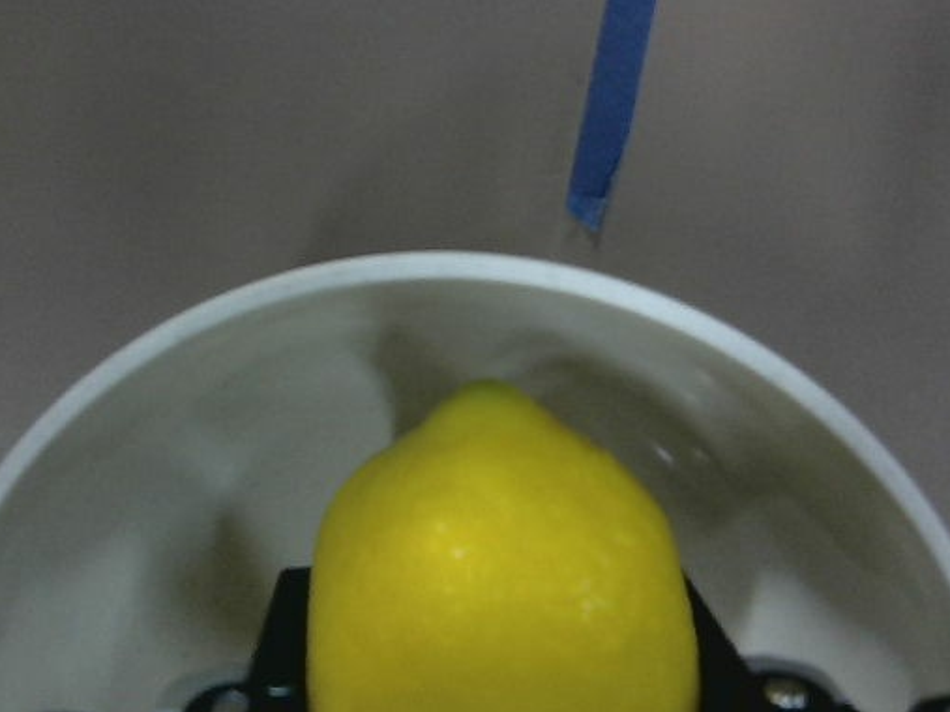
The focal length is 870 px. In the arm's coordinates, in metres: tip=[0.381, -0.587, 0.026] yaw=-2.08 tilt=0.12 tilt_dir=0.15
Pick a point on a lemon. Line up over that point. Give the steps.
Lemon: pixel (499, 602)
Going straight down, the gripper lands at: (478, 611)
Gap right in the picture ≈ 0.003 m
Gap up in the picture ≈ 0.013 m
Picture right, in the arm's axes = (cos(yaw), sin(yaw)) = (cos(-2.08), sin(-2.08)) = (-0.487, -0.873)
Picture up, in the arm's axes = (-sin(yaw), cos(yaw)) = (0.873, -0.487)
Move = gap right * picture right + gap up * picture up = 0.003 * (-0.487, -0.873) + 0.013 * (0.873, -0.487) = (0.010, -0.009) m
New position = tip + move = (0.381, -0.587) + (0.010, -0.009) = (0.391, -0.596) m
Distance to move = sqrt(0.010^2 + (-0.009)^2) = 0.013 m
Lined up before the move (within 0.02 m)? 0.013 < 0.02, so yes
